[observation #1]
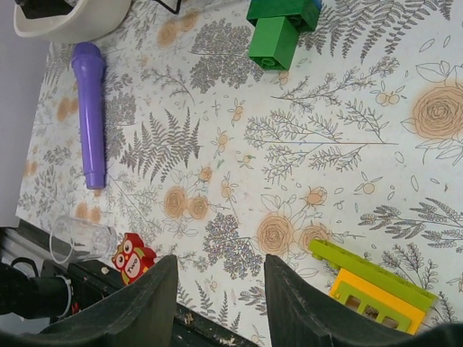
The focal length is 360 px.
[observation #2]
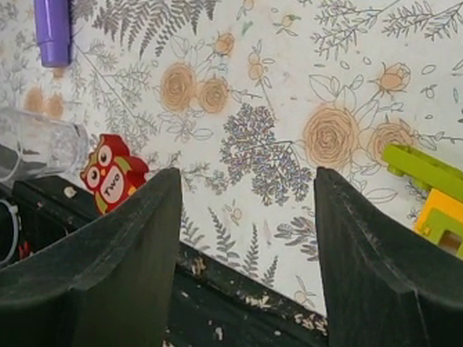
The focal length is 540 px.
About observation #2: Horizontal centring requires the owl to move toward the right.
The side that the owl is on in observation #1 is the left.
